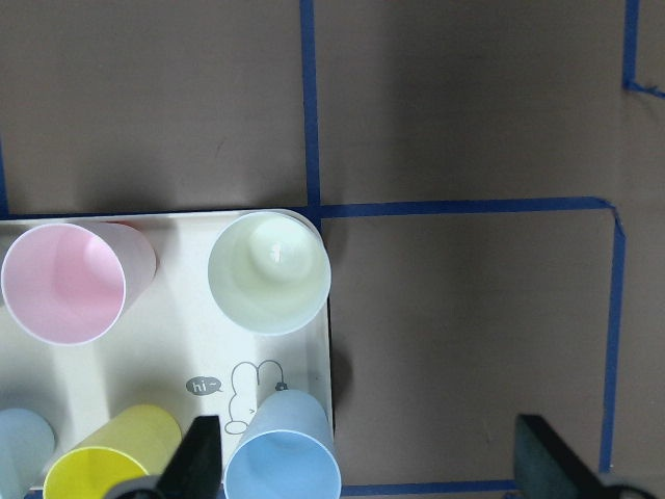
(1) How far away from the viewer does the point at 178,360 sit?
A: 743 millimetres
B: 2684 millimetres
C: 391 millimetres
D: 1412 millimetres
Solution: C: 391 millimetres
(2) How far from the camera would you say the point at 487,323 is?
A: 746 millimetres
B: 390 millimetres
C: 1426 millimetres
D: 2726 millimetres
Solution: B: 390 millimetres
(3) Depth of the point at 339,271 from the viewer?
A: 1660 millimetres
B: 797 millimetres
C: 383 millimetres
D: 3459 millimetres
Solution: C: 383 millimetres
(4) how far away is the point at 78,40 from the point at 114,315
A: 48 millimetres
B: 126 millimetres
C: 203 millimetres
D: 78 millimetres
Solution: C: 203 millimetres
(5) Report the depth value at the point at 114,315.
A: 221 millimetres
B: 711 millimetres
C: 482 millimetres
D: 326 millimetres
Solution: D: 326 millimetres
